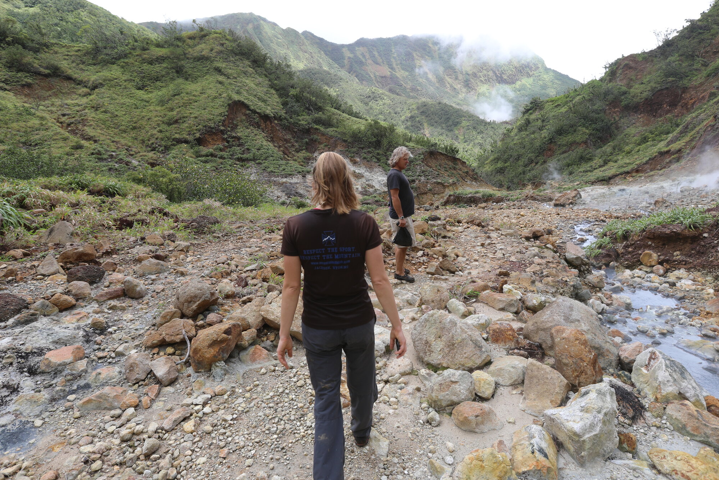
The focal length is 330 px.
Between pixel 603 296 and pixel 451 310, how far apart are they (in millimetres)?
2481

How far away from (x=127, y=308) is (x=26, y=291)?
1071 mm

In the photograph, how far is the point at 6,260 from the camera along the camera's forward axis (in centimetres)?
441

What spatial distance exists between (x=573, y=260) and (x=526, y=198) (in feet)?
39.1

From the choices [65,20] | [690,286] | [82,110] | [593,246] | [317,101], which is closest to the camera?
[690,286]

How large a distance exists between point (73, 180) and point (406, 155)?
890 cm

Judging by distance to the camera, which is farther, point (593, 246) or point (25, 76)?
point (25, 76)

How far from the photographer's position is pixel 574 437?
6.32 ft

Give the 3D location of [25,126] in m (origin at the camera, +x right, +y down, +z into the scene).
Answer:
(-16.79, -5.88, 17.08)

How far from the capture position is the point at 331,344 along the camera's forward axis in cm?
188

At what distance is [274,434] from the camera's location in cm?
239

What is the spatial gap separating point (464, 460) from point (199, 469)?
5.32 ft

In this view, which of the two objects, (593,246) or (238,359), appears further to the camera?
(593,246)

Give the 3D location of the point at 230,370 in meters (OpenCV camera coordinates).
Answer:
(-1.11, 1.11, 2.99)

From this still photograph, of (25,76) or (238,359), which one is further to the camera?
(25,76)

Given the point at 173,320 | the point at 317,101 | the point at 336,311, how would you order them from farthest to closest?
the point at 317,101 > the point at 173,320 > the point at 336,311

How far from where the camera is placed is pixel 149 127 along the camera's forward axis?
66.4ft

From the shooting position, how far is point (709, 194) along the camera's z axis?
9919 mm

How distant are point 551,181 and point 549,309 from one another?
25.6 metres

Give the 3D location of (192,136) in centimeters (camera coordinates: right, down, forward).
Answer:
(-1020, -647, 2029)

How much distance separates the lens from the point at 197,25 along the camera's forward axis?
31095 mm

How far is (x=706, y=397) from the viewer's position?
7.54 feet

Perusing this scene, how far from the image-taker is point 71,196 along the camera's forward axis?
23.3 feet
